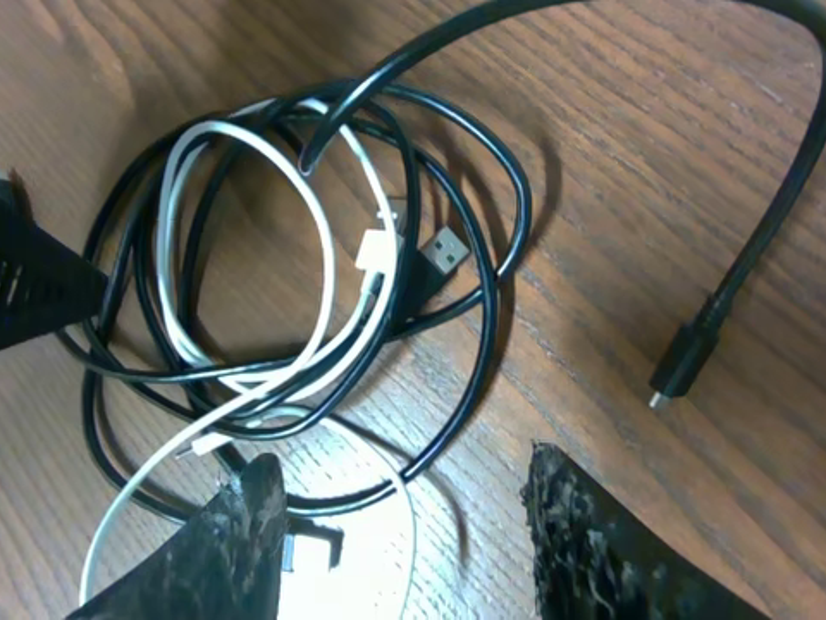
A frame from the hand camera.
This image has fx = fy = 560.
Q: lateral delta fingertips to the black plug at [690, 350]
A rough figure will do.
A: Right by 9 centimeters.
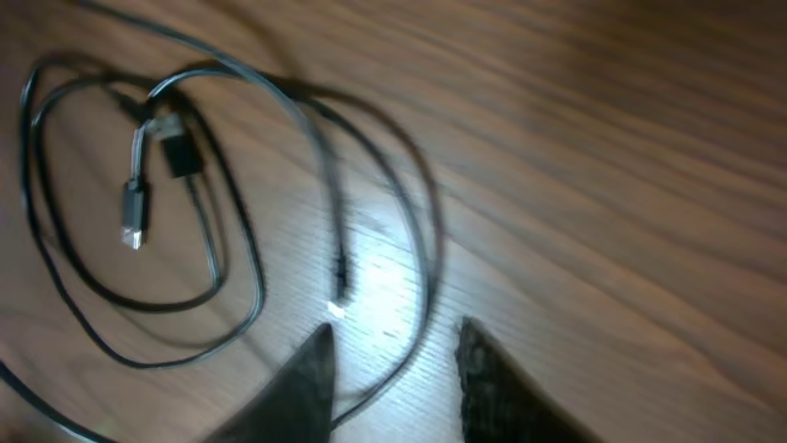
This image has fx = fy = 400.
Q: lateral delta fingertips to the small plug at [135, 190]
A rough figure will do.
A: Left by 15 centimeters.
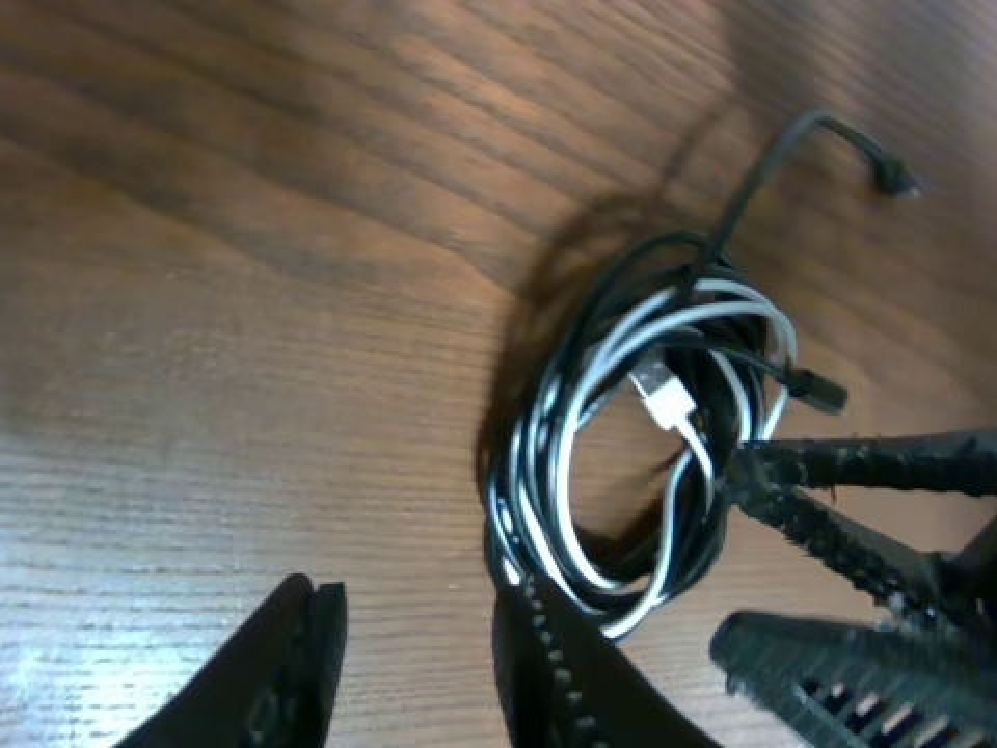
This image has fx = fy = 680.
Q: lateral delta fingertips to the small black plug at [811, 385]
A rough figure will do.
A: Right by 14 centimeters.
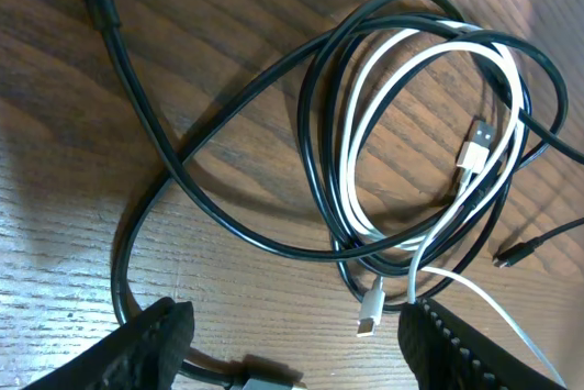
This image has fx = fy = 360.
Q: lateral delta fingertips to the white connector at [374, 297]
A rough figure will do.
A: Right by 4 centimeters.
